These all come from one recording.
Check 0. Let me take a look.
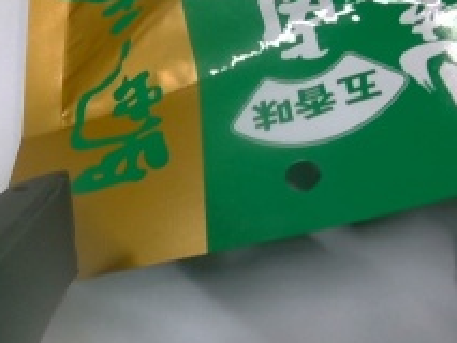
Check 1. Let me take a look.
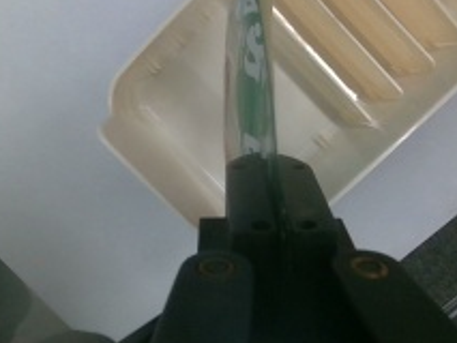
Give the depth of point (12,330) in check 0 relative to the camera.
roughly 7.1 cm
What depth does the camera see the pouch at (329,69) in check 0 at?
roughly 11.5 cm
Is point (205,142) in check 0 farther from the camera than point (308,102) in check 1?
no
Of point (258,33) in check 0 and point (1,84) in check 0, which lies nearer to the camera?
point (258,33) in check 0
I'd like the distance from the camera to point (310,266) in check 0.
roughly 10.9 cm
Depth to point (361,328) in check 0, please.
roughly 10.1 cm
